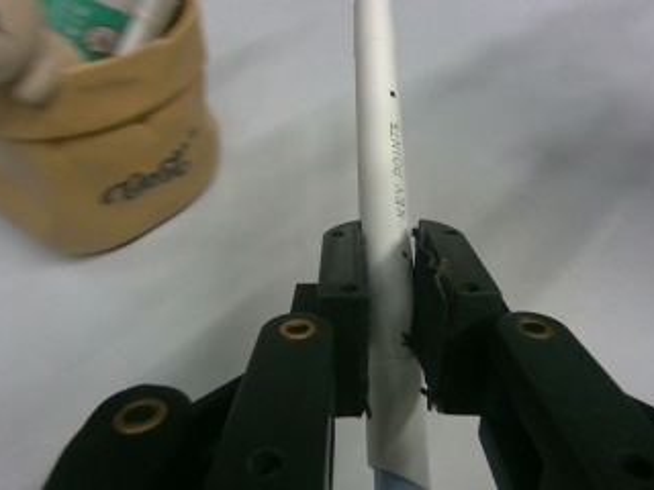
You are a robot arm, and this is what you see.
<question>I'm trying to figure out how much farther back the holder seen at (x=84, y=154) is than the pen seen at (x=381, y=184). Any idea?
A) 8.0 cm
B) 3.7 cm</question>
<answer>B</answer>
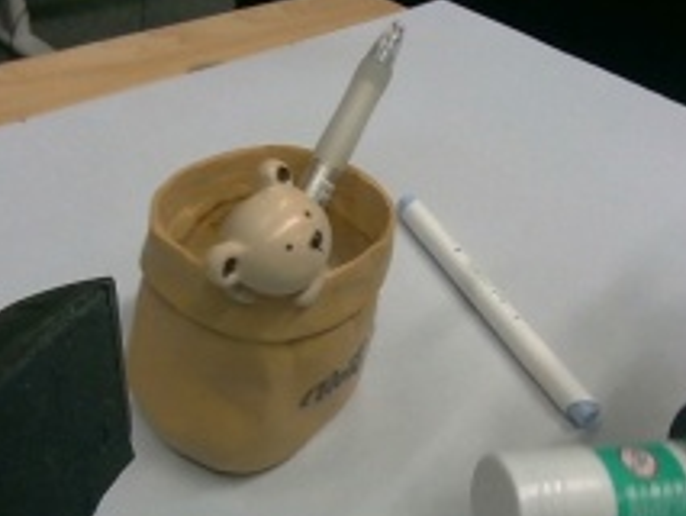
<question>I'm trying to figure out how much farther back the white pen seen at (x=497, y=311) is than the grey pen seen at (x=355, y=114). Any idea?
A) 9.5 cm
B) 6.6 cm</question>
<answer>B</answer>
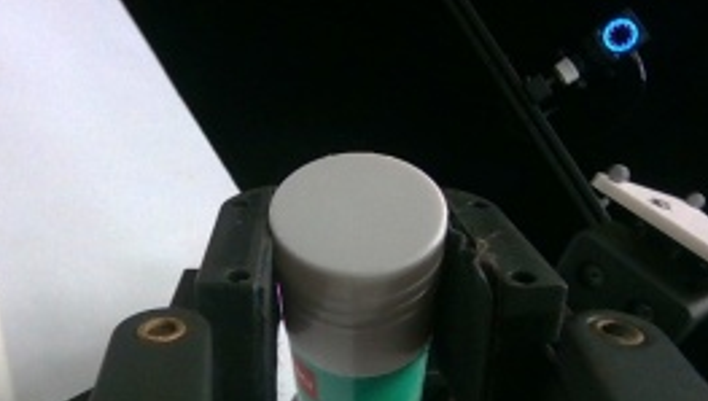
<question>I'm trying to figure out how much farther back the spot at pixel (x=214, y=65) is than the spot at pixel (x=286, y=324). Any idea?
A) 24.0 cm
B) 100.6 cm
C) 11.7 cm
D) 49.1 cm</question>
<answer>B</answer>
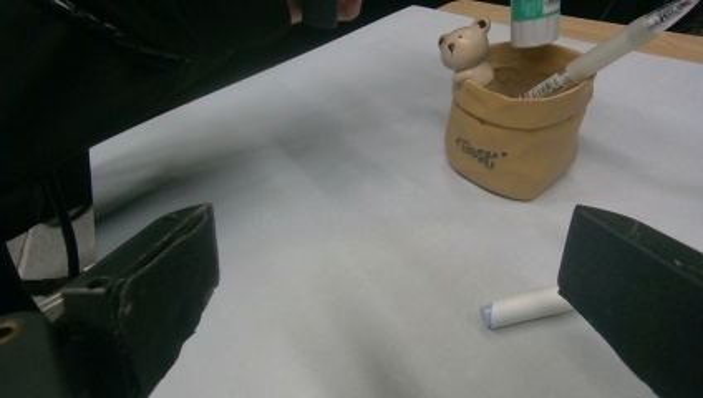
<question>I'm trying to figure out how much farther back the tan bear pot seen at (x=513, y=141) is than the white pen seen at (x=609, y=45). Any idea?
A) 7.6 cm
B) 3.2 cm
C) 4.9 cm</question>
<answer>C</answer>
